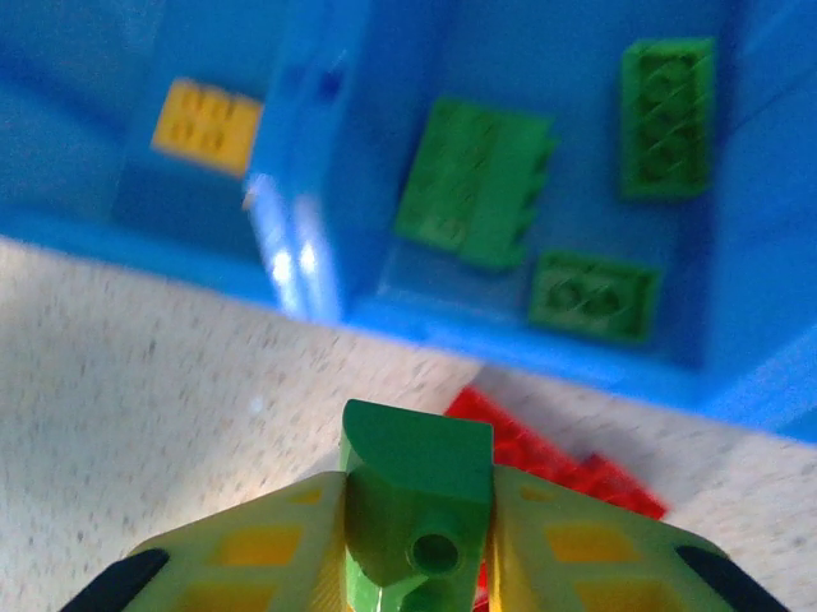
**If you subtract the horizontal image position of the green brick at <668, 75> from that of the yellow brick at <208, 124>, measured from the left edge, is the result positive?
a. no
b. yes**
a.

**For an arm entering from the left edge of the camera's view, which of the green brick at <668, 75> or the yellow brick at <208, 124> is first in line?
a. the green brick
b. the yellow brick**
b.

